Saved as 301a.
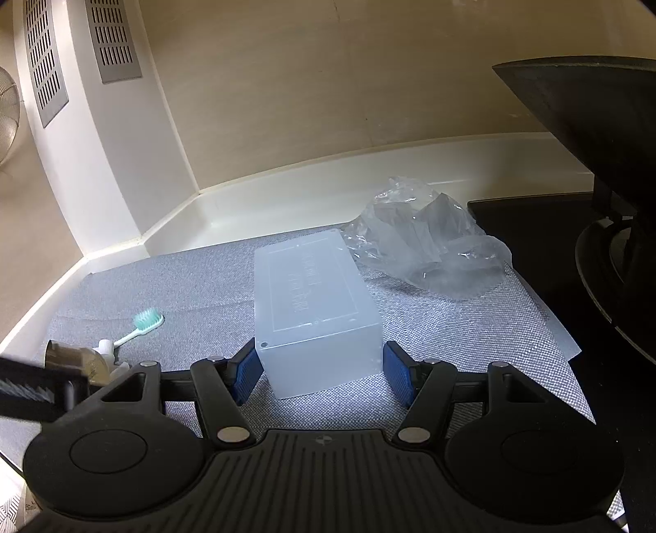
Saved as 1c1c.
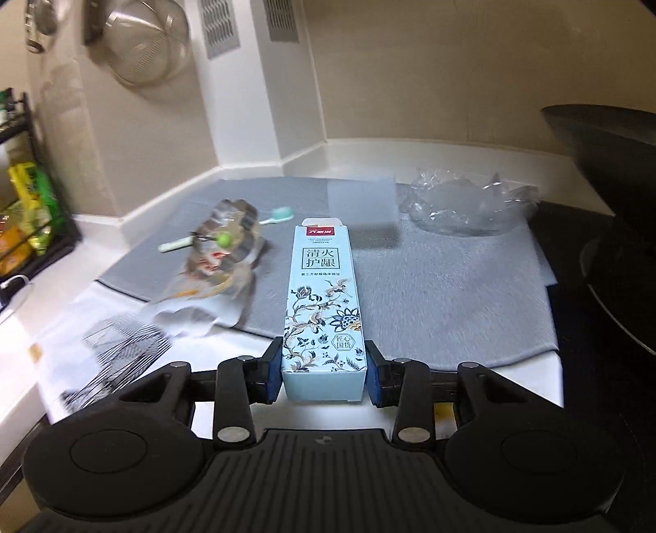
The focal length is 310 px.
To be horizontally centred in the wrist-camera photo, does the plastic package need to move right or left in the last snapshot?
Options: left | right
right
